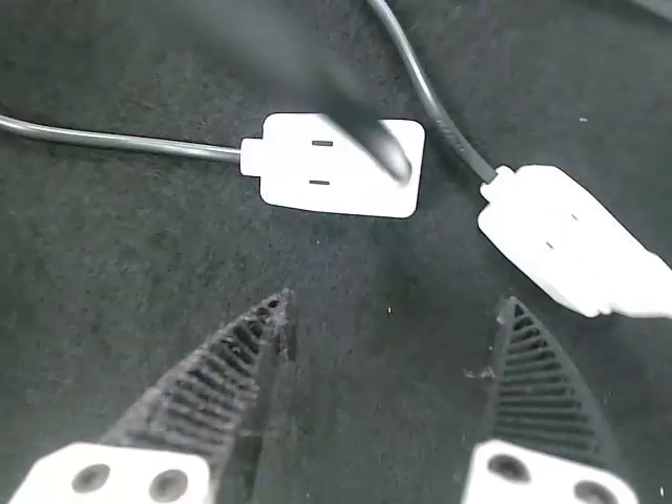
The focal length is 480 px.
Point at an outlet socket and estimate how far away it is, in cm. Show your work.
Location: (336, 167)
Edges: (241, 157), (420, 170)
Apparent span = √((420 − 241)² + (170 − 157)²) = 179 px
True span ≈ 5.9 cm
Depth = focal length × true span ÷ apparent span = 480 × 5.9 ÷ 179 = 15.8 cm
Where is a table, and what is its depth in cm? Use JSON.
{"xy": [106, 264], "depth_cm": 16.6}
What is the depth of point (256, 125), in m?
0.160
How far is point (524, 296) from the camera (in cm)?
17.4
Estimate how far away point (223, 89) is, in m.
0.158
